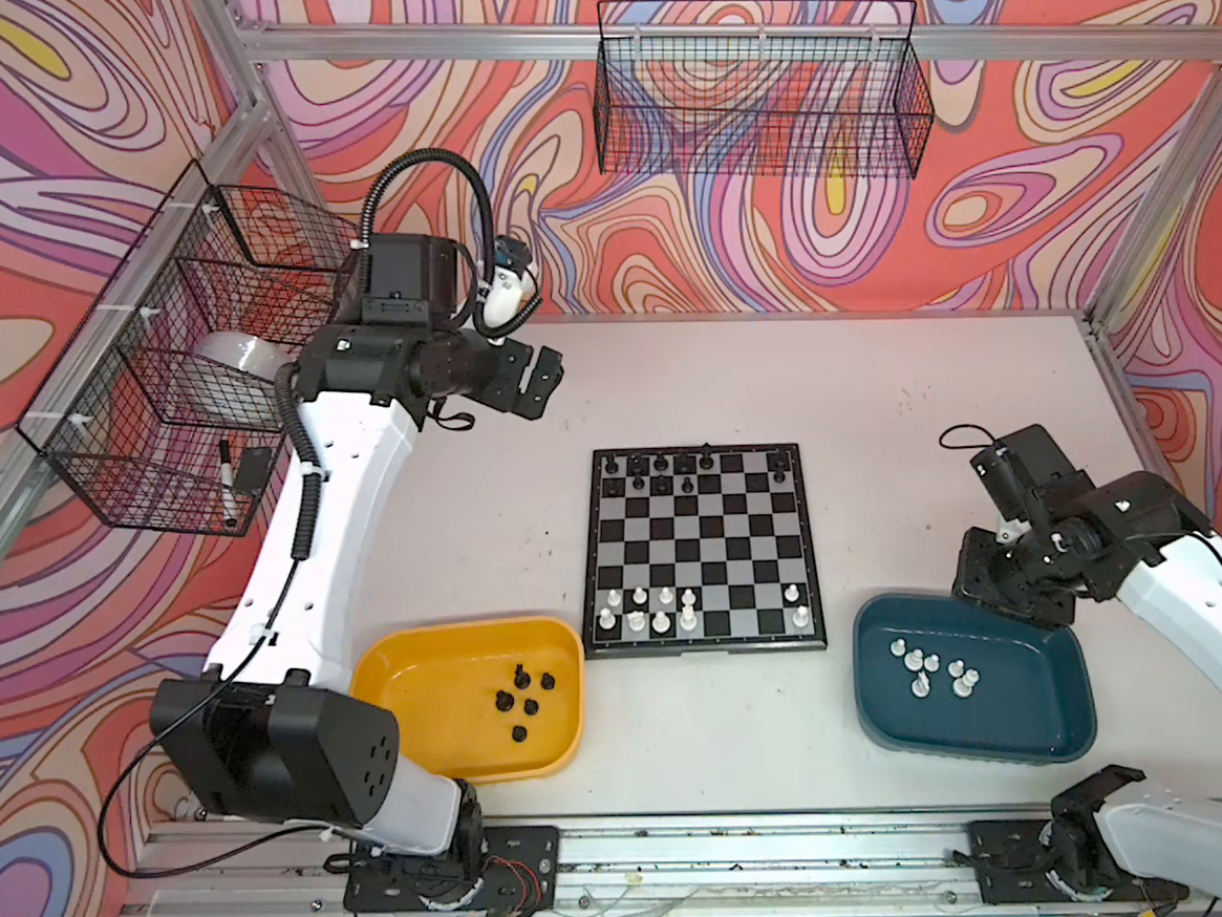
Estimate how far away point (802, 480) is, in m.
1.034
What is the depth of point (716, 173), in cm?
109.9
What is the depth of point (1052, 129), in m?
1.050
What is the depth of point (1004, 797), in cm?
80.3
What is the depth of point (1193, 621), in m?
0.483
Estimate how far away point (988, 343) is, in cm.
128.0
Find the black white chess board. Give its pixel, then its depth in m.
(692, 549), 0.956 m
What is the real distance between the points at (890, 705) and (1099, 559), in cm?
41.4
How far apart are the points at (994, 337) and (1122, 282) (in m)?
0.205
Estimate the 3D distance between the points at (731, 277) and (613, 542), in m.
0.483
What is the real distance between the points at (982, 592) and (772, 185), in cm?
65.9
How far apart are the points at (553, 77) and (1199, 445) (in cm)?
98.8
